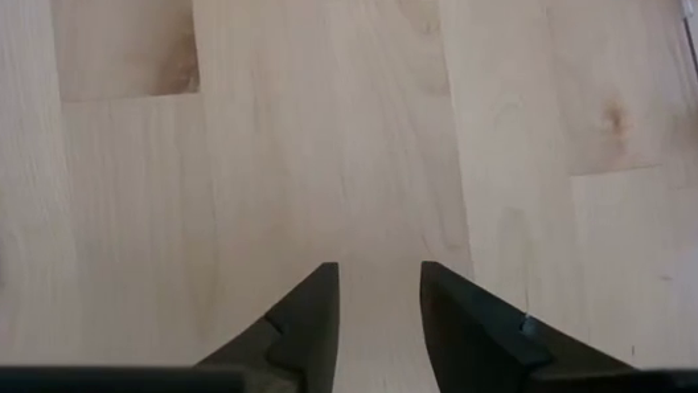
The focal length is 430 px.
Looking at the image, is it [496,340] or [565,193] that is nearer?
[496,340]

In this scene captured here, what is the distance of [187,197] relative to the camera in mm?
151

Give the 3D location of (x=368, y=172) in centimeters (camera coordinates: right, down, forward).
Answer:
(0.7, -0.9, 16.5)

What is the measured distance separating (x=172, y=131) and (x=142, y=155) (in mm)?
13

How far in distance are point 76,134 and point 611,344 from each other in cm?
22.4

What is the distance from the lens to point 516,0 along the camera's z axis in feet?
0.60

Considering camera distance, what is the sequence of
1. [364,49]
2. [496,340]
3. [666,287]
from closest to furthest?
1. [496,340]
2. [364,49]
3. [666,287]

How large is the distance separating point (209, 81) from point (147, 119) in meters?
0.03

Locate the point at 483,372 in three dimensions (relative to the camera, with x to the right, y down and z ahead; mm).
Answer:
(22, 29, 70)

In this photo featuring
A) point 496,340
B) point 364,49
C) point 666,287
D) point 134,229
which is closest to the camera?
point 496,340

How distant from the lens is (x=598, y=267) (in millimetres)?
182

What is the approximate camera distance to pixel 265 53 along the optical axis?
0.523 ft

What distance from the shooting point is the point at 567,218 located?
180 mm

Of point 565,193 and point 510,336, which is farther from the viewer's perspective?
point 565,193

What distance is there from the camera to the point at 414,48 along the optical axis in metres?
0.17

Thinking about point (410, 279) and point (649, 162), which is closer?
point (410, 279)

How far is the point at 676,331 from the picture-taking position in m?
0.19

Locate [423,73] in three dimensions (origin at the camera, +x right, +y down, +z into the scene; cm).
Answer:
(2.9, -4.9, 17.2)

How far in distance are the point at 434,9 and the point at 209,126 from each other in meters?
0.10

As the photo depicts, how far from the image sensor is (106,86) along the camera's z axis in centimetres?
14.8

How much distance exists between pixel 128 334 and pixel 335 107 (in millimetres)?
109

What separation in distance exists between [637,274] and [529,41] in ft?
0.36

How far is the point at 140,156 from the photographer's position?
0.488ft
